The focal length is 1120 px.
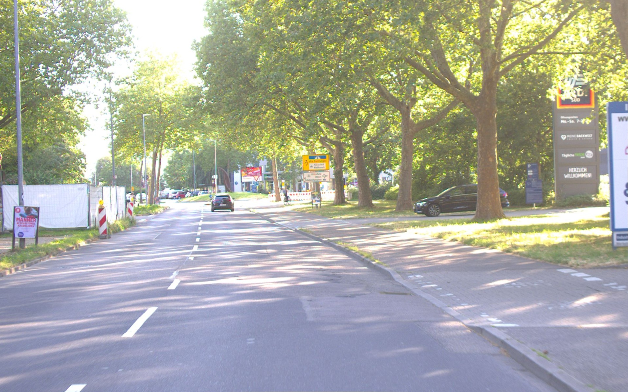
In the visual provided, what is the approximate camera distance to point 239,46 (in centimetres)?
6879

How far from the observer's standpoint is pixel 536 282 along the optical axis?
18640 millimetres

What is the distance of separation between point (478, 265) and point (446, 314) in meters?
7.35

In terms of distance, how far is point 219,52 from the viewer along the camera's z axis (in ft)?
229

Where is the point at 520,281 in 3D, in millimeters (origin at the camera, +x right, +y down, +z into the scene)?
(3519, 1506, 18914)

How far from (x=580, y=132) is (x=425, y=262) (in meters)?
35.8

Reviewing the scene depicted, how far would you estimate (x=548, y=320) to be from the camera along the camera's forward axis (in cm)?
1371

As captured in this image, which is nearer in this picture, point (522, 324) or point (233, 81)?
point (522, 324)

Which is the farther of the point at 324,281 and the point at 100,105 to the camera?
the point at 100,105

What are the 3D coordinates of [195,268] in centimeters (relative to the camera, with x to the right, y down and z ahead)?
(-248, 162, 2386)

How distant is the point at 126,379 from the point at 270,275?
39.9 ft

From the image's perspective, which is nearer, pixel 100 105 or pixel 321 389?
pixel 321 389

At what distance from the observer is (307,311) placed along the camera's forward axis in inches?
592

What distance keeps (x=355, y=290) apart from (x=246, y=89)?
2144 inches

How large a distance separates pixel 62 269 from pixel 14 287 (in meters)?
5.10

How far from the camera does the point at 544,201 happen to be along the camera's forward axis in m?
57.3

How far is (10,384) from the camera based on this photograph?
30.7 feet

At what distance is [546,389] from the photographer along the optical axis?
9.01 meters

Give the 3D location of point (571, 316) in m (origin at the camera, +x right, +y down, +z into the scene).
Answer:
(3.22, 1.54, 13.90)

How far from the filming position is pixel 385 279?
2159cm

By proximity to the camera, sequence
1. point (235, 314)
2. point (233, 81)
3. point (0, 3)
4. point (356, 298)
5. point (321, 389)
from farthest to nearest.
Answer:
point (233, 81) > point (0, 3) > point (356, 298) > point (235, 314) > point (321, 389)

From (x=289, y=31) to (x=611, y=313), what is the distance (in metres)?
26.6

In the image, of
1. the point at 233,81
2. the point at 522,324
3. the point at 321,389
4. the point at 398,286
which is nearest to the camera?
the point at 321,389
